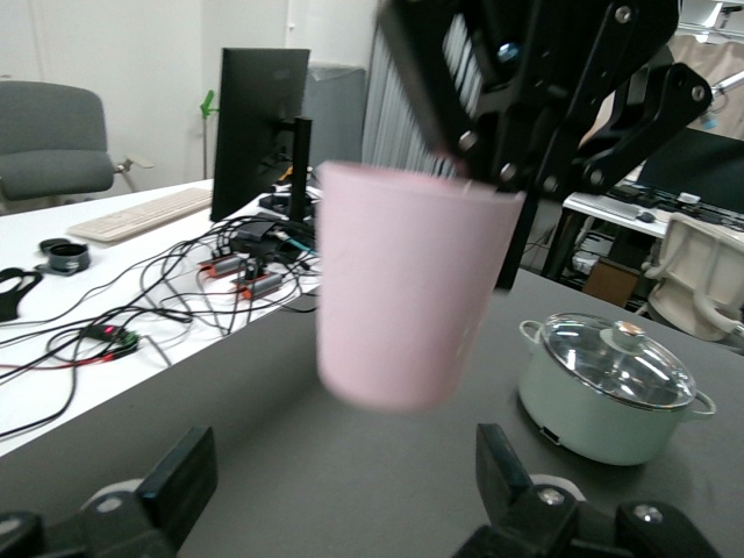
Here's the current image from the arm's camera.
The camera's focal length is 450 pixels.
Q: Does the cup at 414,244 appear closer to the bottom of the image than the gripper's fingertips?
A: no
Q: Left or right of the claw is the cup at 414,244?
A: right
